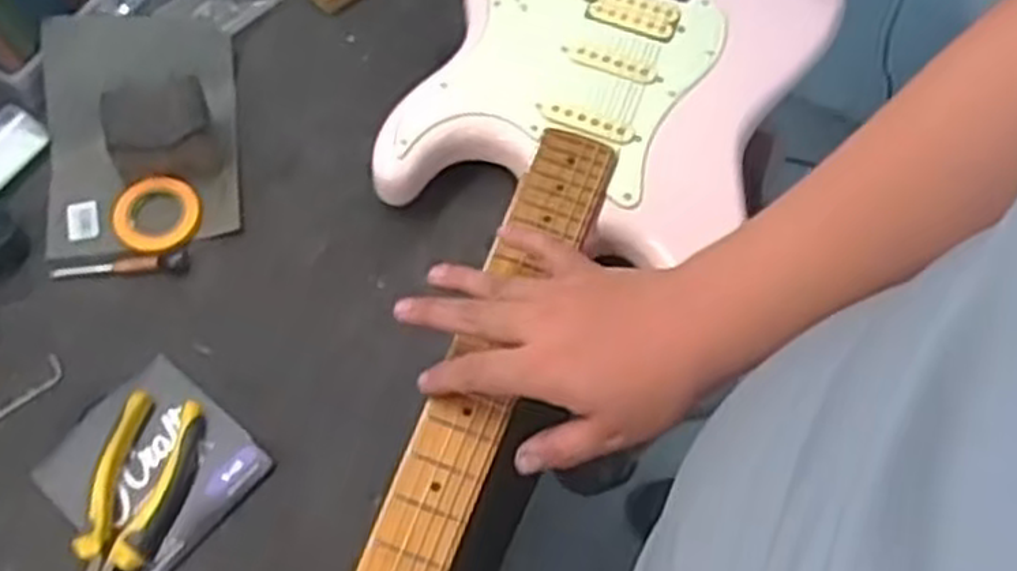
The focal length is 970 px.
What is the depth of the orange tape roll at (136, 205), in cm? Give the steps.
Endpoints: (111, 215), (202, 215)
Actual size ≈ 6.7 cm
Apparent size = 202 − 111 = 91 px
Depth = focal length × actual size ÷ apparent size = 970 × 6.7 ÷ 91 = 71.4 cm
